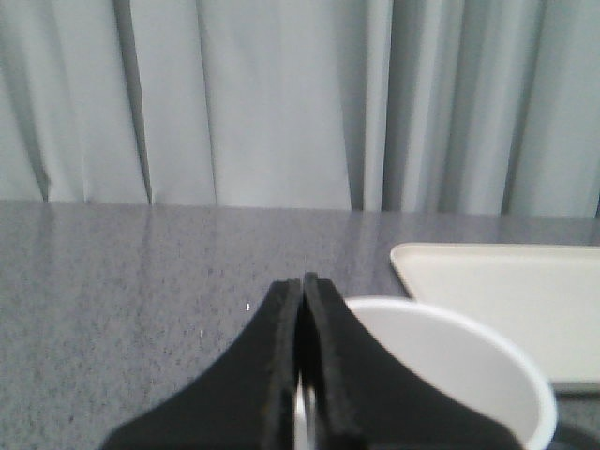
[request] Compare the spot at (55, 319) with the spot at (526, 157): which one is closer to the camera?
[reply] the spot at (55, 319)
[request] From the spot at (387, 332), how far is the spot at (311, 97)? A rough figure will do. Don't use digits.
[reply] forty-three centimetres
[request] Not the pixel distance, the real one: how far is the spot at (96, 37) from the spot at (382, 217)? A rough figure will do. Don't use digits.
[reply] forty-two centimetres
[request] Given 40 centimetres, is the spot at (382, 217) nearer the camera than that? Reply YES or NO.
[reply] NO
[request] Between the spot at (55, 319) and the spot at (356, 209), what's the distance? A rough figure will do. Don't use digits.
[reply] forty-one centimetres
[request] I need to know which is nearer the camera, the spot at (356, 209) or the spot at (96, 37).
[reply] the spot at (96, 37)
